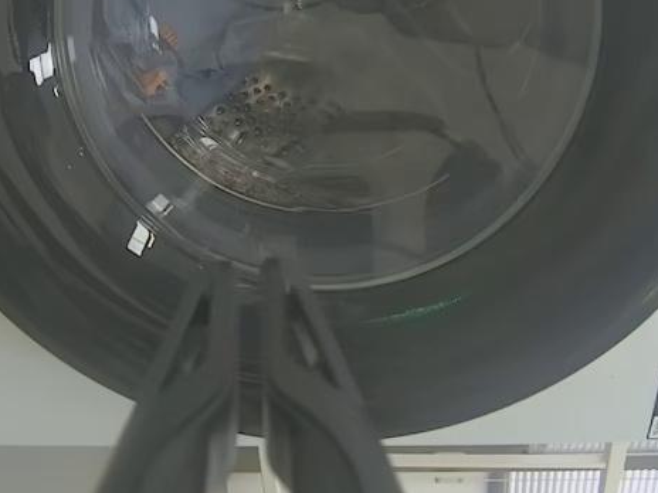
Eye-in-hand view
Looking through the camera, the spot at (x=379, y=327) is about 43.4cm away.
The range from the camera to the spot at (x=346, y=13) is 38.9cm.
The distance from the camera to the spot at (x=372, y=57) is 39.8cm.
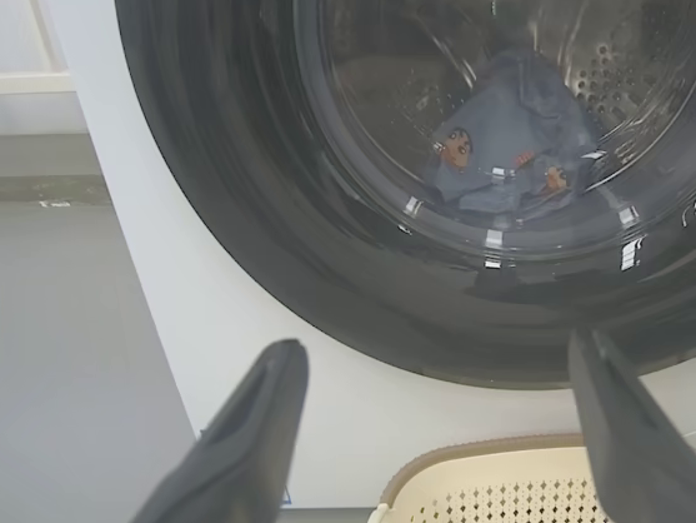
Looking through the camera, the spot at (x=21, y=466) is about 78.8cm away.
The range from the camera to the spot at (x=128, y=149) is 47.3cm.
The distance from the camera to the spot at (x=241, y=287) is 50.8cm.
